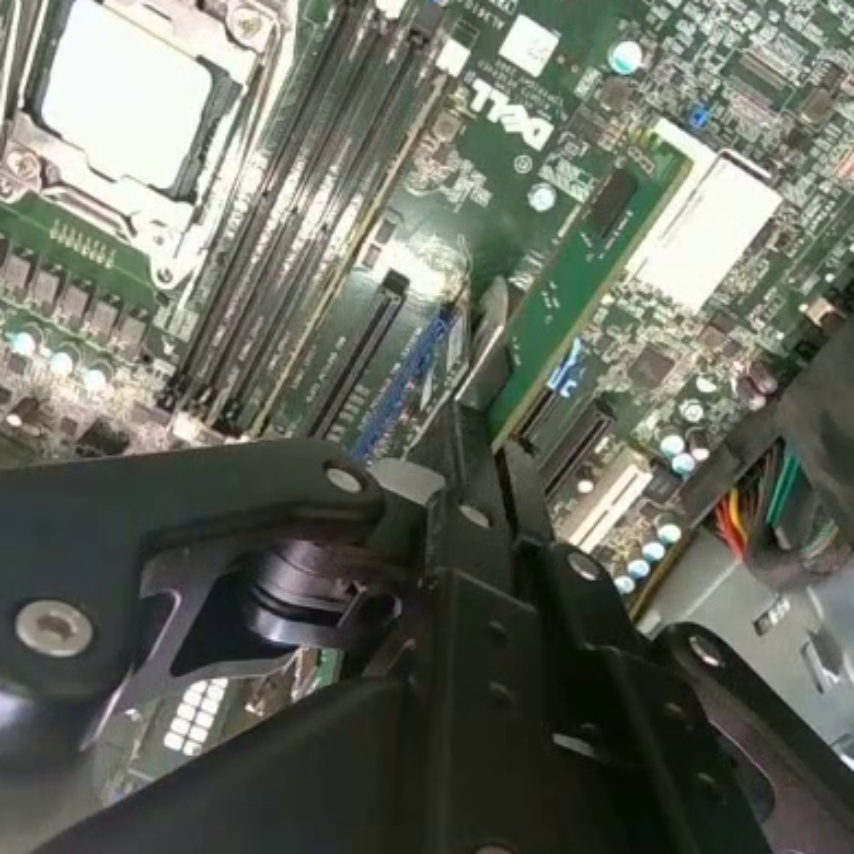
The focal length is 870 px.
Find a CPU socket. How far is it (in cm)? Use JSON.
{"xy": [147, 93], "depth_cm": 25.0}
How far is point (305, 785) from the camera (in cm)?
7.4
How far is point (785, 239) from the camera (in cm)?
26.2
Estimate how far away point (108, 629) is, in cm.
7.7
